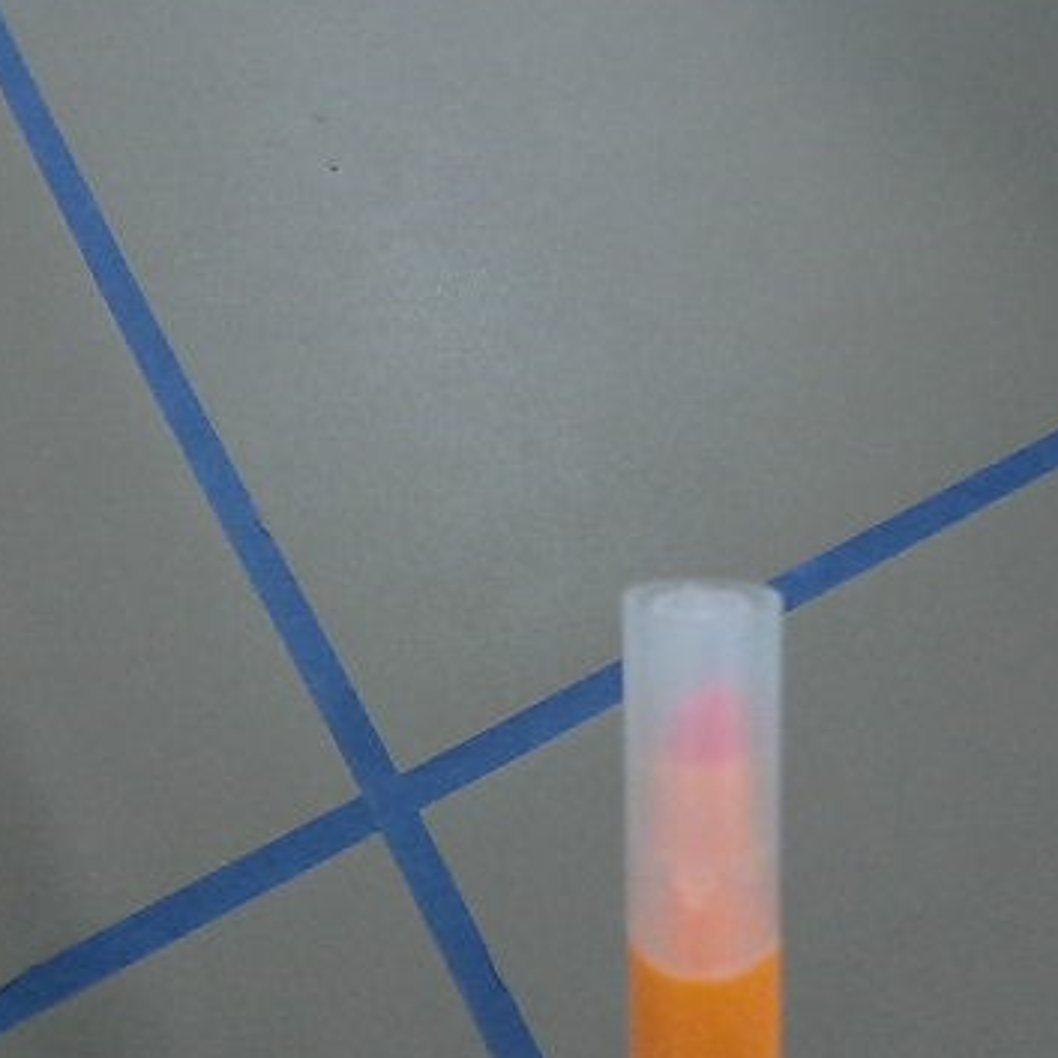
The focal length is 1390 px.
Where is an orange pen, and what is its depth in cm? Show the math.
Location: (702, 636)
Edge pixels: (627, 870), (777, 870)
Apparent size = 777 - 627 = 150 px
True size: about 1.5 cm
Depth = focal length * true size / apparent size = 1390 * 1.5 / 150 = 13.9 cm
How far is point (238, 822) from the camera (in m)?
0.333
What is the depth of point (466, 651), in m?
0.360
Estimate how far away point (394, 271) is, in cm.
41.7
